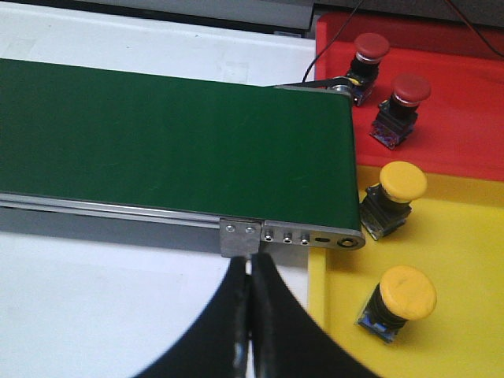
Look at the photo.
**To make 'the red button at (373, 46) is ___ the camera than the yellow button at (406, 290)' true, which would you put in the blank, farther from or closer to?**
farther from

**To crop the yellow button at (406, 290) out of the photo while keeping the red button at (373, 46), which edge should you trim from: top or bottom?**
bottom

